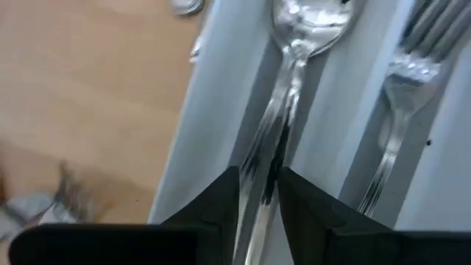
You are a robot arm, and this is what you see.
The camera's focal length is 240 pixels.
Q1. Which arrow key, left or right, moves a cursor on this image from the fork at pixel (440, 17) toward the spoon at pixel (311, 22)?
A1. Left

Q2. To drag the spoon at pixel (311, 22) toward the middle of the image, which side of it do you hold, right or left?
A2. Left

